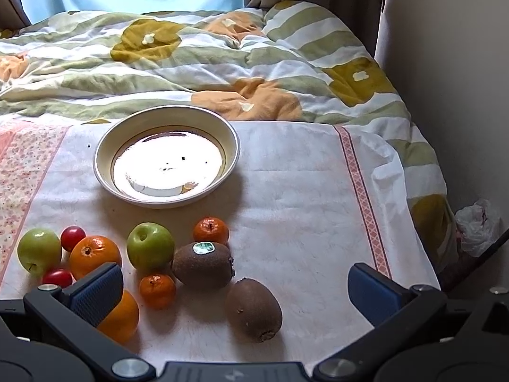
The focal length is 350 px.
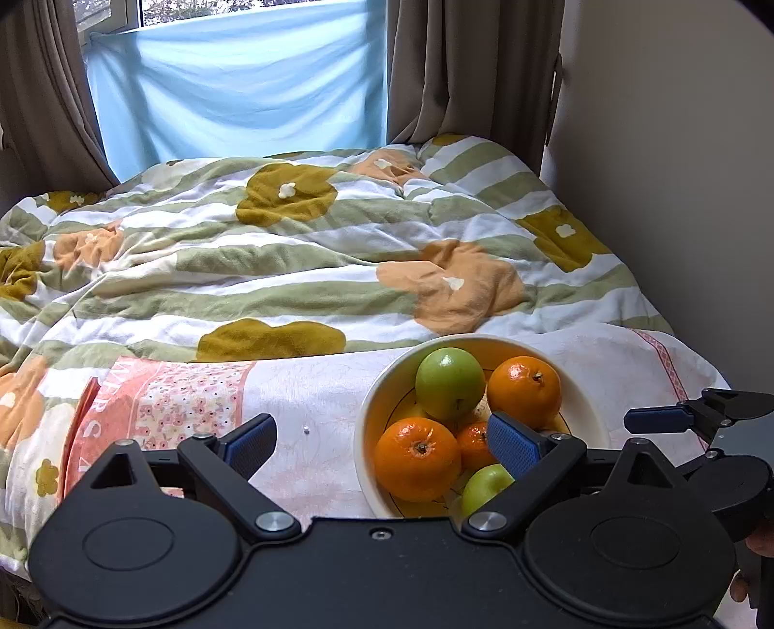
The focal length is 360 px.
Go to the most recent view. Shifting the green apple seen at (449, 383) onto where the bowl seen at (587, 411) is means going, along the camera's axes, 0.122 m to the right, 0.029 m down and 0.006 m forward.
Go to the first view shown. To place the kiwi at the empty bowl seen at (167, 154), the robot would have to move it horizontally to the left in the image.
